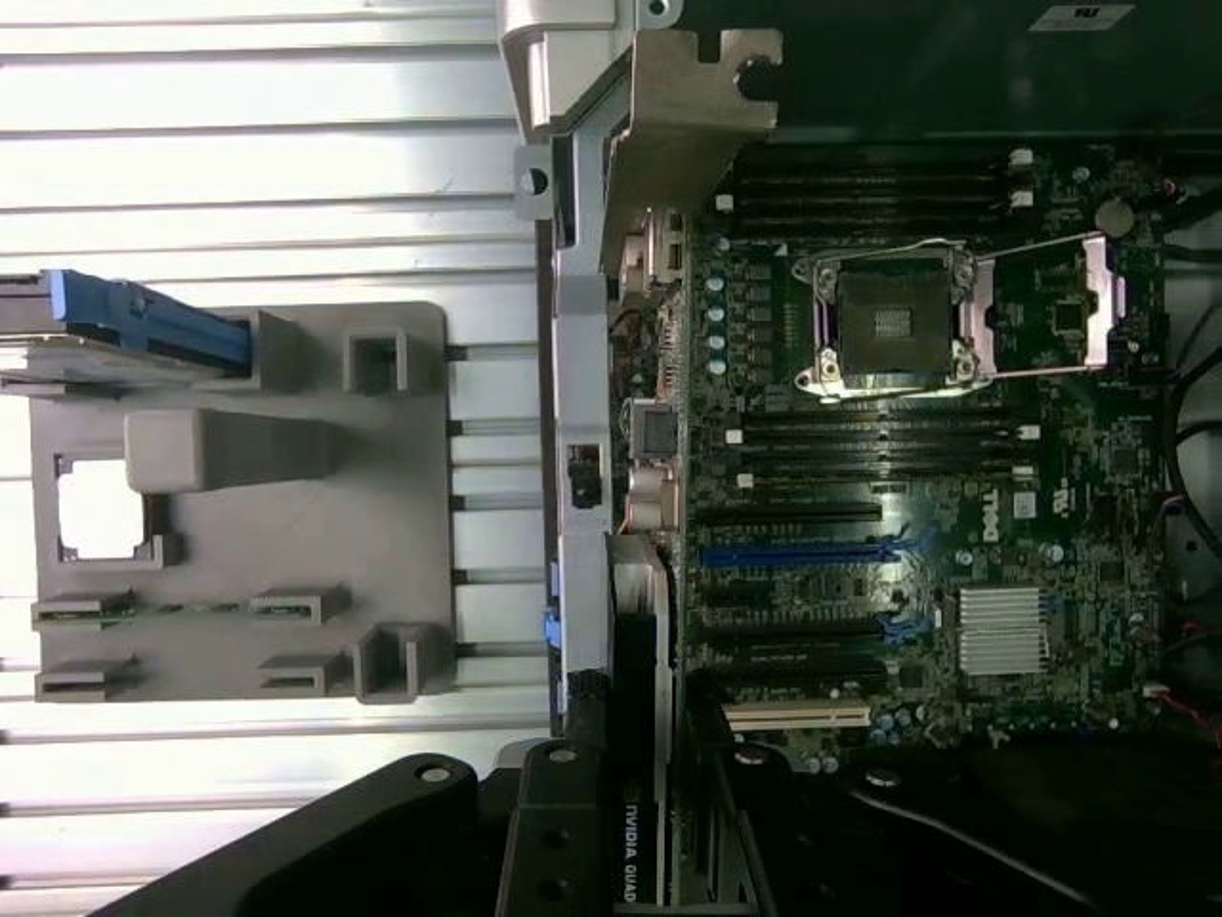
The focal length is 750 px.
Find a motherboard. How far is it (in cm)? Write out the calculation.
Pixel: (919, 392)
Edges: (915, 154), (921, 746)
Span in the image = √((921 - 915)² + (746 - 154)²) = 592 px
Actual span ≈ 30.3 cm
Distance = focal length × actual span / span in the image = 750 × 30.3 / 592 = 38.4 cm
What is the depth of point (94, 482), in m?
0.379
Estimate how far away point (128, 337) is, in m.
0.268
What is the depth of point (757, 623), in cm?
38.6
